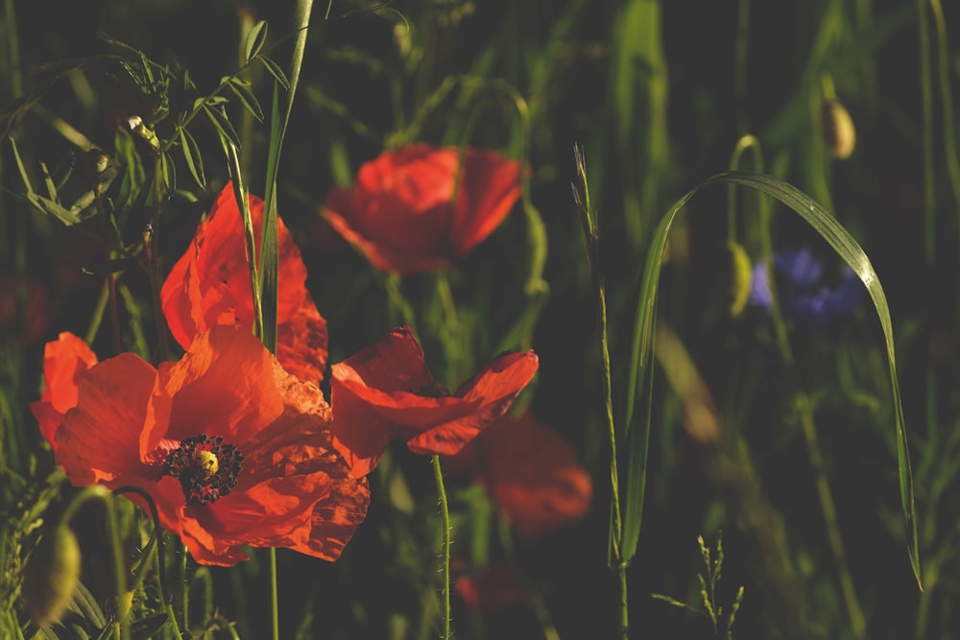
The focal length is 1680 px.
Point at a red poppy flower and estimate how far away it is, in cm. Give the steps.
Location: (217, 449)
Edge pixels: (79, 391), (364, 509)
Apparent span = √((364 − 79)² + (509 − 391)²) = 308 px
True span ≈ 7.3 cm
Distance from the camera = focal length × true span ÷ apparent span = 1680 × 7.3 ÷ 308 = 39.8 cm
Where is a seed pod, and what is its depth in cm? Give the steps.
Location: (52, 577)
Edge pixels: (38, 626), (65, 526)
Apparent span = √((65 − 38)² + (626 − 526)²) = 104 px
True span ≈ 2.1 cm
Distance from the camera = focal length × true span ÷ apparent span = 1680 × 2.1 ÷ 104 = 33.9 cm
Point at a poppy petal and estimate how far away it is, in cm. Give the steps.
Location: (489, 401)
Edge pixels: (420, 453), (534, 353)
Apparent span = √((534 − 420)² + (453 − 353)²) = 152 px
True span ≈ 3.6 cm
Distance from the camera = focal length × true span ÷ apparent span = 1680 × 3.6 ÷ 152 = 39.8 cm
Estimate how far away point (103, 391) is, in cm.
37.9
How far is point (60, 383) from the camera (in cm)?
41.1
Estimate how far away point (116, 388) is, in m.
0.380
